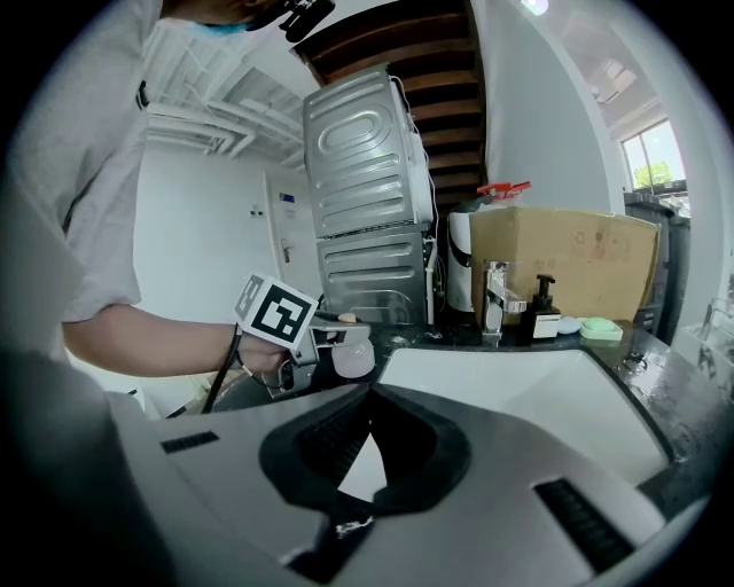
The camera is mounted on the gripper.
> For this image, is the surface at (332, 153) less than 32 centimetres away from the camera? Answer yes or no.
No
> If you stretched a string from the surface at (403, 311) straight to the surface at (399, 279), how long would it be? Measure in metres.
0.144 metres
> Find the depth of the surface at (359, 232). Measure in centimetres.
72.5 centimetres
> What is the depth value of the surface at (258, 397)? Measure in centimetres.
27.7 centimetres
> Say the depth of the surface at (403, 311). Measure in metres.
0.755 metres
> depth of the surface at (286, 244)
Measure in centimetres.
227.6 centimetres
